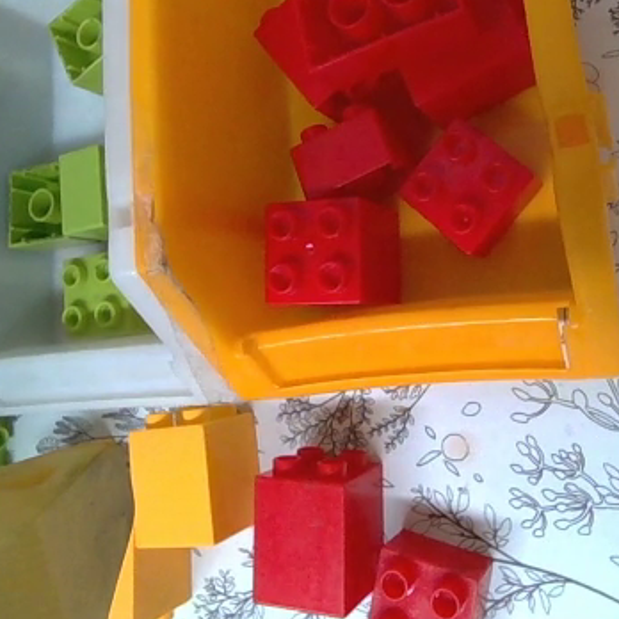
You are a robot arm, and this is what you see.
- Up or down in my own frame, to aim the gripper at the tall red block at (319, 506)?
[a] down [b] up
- a
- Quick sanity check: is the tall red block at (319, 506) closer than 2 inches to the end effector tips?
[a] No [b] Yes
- a
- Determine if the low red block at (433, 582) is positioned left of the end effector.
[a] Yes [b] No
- b
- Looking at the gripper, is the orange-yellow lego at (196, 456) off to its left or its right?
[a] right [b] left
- b
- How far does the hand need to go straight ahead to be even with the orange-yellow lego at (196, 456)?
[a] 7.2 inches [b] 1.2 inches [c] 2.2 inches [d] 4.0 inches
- d
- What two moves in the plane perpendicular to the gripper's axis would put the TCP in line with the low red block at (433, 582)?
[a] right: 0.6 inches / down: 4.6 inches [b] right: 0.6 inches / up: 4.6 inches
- a
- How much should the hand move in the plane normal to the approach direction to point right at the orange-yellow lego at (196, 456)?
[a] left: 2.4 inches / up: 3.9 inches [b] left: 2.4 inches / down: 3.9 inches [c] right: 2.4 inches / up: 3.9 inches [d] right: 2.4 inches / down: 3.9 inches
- b
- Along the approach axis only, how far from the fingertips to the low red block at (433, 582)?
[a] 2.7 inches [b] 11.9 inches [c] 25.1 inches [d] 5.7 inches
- a
